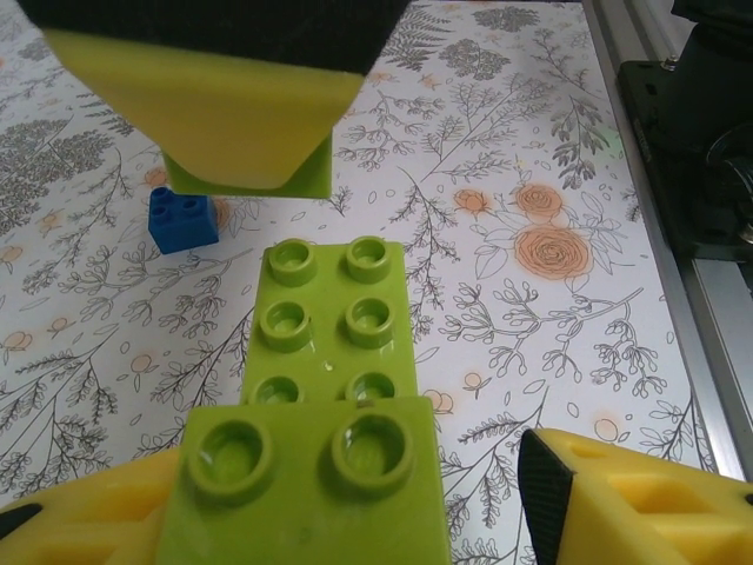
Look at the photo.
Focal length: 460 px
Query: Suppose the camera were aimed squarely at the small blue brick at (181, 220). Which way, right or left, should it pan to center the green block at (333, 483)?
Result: right
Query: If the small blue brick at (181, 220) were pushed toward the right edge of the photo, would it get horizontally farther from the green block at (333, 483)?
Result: no
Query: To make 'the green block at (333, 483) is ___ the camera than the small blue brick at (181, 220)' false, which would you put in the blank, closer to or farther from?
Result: farther from
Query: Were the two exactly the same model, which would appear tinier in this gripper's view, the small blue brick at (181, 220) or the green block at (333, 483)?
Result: the small blue brick
